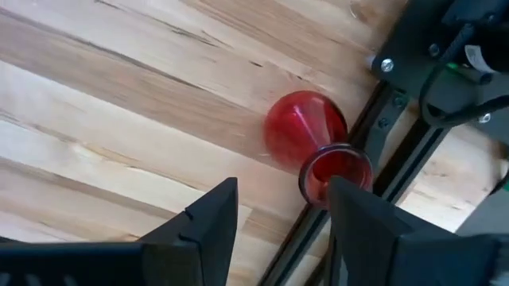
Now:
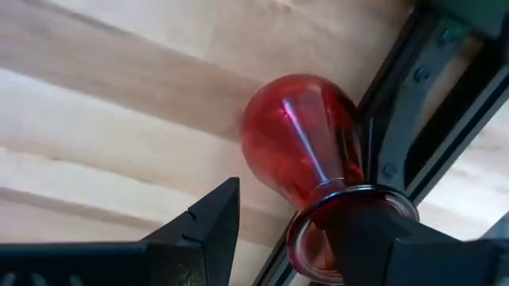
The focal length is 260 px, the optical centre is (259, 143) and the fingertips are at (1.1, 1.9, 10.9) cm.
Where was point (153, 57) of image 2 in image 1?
[210, 102]
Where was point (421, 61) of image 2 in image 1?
[382, 114]
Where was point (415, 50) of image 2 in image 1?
[379, 106]
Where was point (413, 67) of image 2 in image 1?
[377, 118]
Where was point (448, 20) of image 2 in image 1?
[396, 92]
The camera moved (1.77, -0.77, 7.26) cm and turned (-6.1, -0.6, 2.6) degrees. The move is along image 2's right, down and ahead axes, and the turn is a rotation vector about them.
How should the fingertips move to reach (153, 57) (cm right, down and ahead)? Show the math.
Match in image 1: (210, 102)
Lens distortion: small
Corrected for the turn = (210, 102) rotated by (6.1, 0.6, -2.6) degrees = (209, 75)
Shift in x = 209 - 153 = 56 px
Pixels from centre = 209 - 259 = -50 px
Depth = (focal length * move right - pixels from centre * move ahead) / shift = (260 * 1.77 - (-50) * 7.26) / 56 = (460.2 - (-363)) / 56 = 823.2 / 56 = 14.7 cm
Right of the camera = (x - centre x) * depth / focal length = (153 - 259) * 14.7 / 260 = -6.0 cm
Down from the camera = (y - centre y) * depth / focal length = (57 - 143) * 14.7 / 260 = -4.9 cm
Offset = (right, down, depth) - fingertips = (-6.0, -4.9, 14.7) - (1.1, 1.9, 10.9) = (-7.1, -6.8, 3.8) cm
Is that point where the fingertips would close? no
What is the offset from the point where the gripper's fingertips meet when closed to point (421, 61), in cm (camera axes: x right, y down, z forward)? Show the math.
Match in image 1: (382, 114)
Lens distortion: small
Corrected for the turn = (382, 114) rotated by (6.1, 0.6, -2.6) degrees = (386, 80)
Shift in x = 386 - 421 = -35 px
Pixels from centre = 386 - 259 = 127 px
Depth = (focal length * move right - pixels from centre * move ahead) / shift = (260 * 1.77 - 127 * 7.26) / (-35) = (460.2 - 922.02) / (-35) = -461.82 / (-35) = 13.2 cm
Right of the camera = (x - centre x) * depth / focal length = (421 - 259) * 13.2 / 260 = 8.2 cm
Down from the camera = (y - centre y) * depth / focal length = (61 - 143) * 13.2 / 260 = -4.2 cm
Offset = (right, down, depth) - fingertips = (8.2, -4.2, 13.2) - (1.1, 1.9, 10.9) = (7.1, -6.1, 2.3) cm
Is that point where the fingertips would close? no
